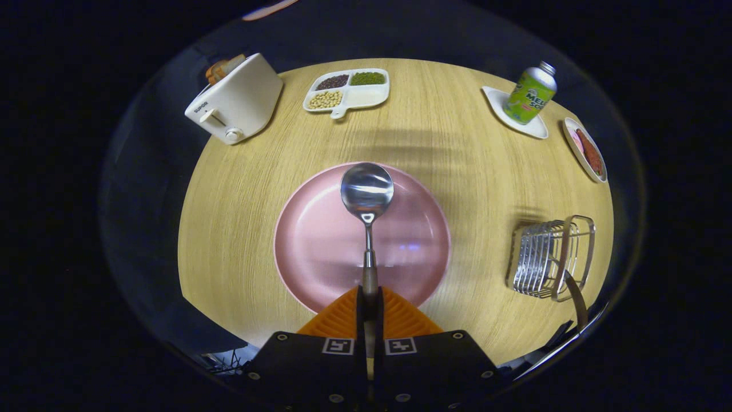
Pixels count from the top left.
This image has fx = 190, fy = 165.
How far away does the plate located at (x=309, y=240) sit from the point where this was shot, in millimetres? Spell it out.
Answer: Two hundred twenty-seven millimetres
Need to know the nearer one: the spot at (x=355, y=314) or the spot at (x=316, y=263).
Answer: The spot at (x=355, y=314)
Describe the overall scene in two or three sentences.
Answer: A gripper with orange fingers holds a metal spoon over a pink plate on a light wooden table. Around the plate are a white toaster, a divided white dish of beans or grains, a green bottle or can on a small white dish, a white dish with reddish food, and a wire basket. The surroundings beyond the table are dark.
Compare the spot at (x=277, y=253) with the spoon located at (x=367, y=197): which one is closer to the camera?
Answer: The spoon located at (x=367, y=197)
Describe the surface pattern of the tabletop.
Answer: Fine, straight wood grain
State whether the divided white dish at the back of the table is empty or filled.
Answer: Filled
